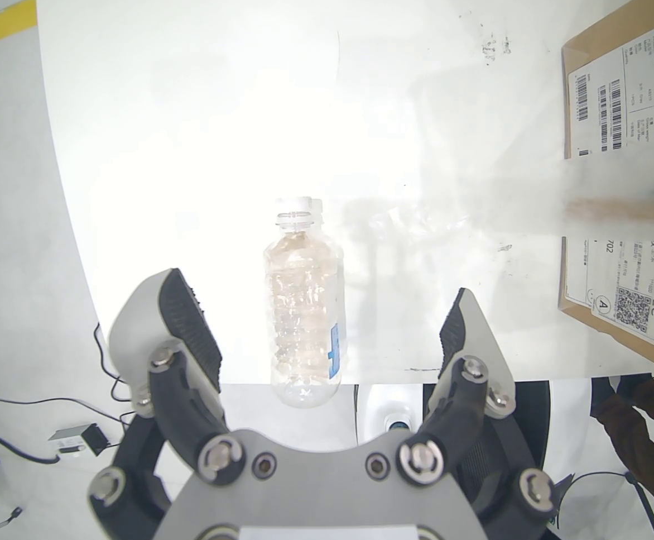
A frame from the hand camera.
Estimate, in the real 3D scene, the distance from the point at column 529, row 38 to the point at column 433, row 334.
27.4 centimeters.
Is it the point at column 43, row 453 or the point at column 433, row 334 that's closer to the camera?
The point at column 433, row 334.
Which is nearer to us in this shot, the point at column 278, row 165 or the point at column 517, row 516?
The point at column 517, row 516.
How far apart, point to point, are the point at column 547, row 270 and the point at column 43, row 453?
203.1 centimeters.
